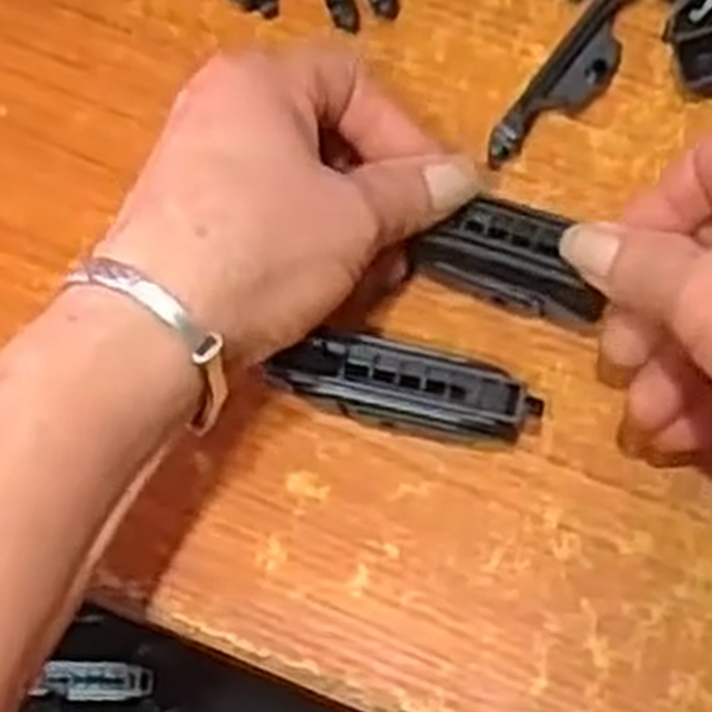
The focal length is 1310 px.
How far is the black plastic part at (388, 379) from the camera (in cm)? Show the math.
Edges: (274, 356), (538, 420)
True size ~ 8.2 cm
Size in pixels = sqrt((538 - 274)**2 + (420 - 356)**2) = 272 px
Distance from the camera = focal length * true size / size in pixels = 1310 * 8.2 / 272 = 39.5 cm
